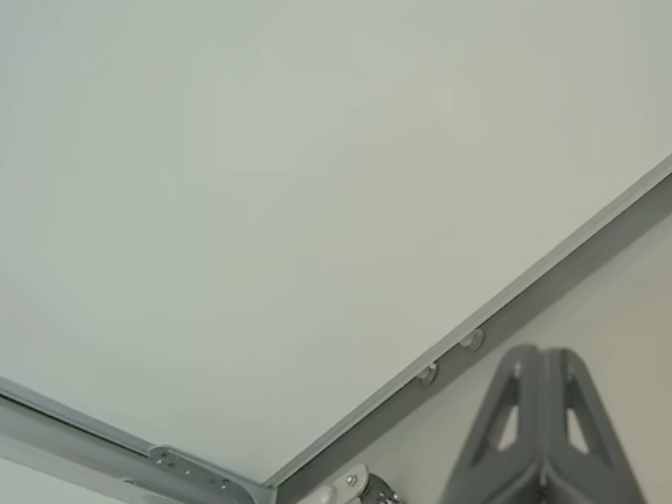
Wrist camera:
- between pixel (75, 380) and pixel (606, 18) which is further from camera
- Pixel (75, 380)
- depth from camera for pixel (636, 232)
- 76 centimetres
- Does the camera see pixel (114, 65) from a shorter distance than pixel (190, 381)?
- Yes
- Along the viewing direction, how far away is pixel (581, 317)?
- 75 centimetres
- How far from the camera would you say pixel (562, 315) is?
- 79 centimetres
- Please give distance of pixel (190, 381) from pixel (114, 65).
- 40 centimetres
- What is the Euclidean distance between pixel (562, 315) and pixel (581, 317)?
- 4 centimetres
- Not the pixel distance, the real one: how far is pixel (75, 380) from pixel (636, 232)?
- 71 centimetres
